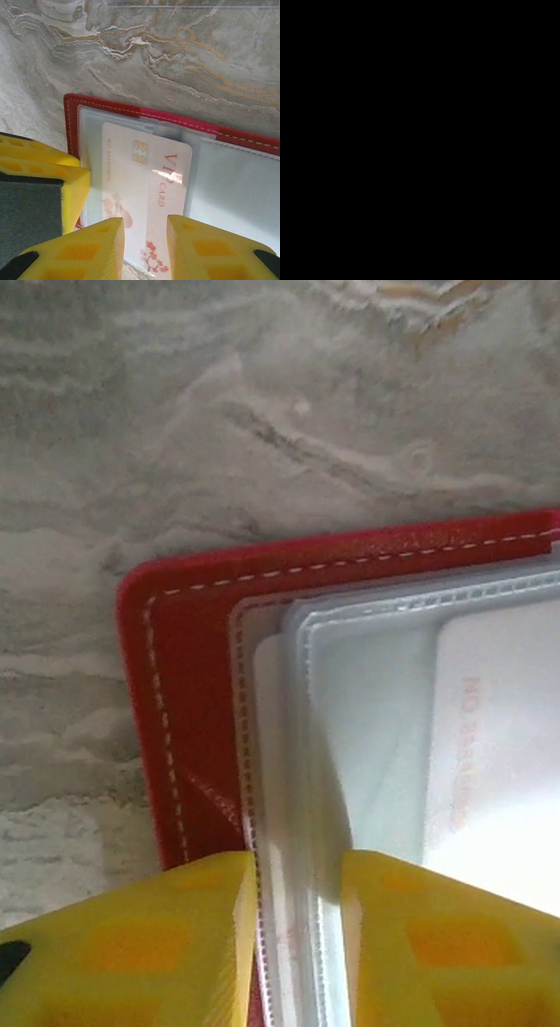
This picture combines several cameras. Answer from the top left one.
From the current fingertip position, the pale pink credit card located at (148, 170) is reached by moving 0 cm to the right, 1 cm up and 3 cm forward.
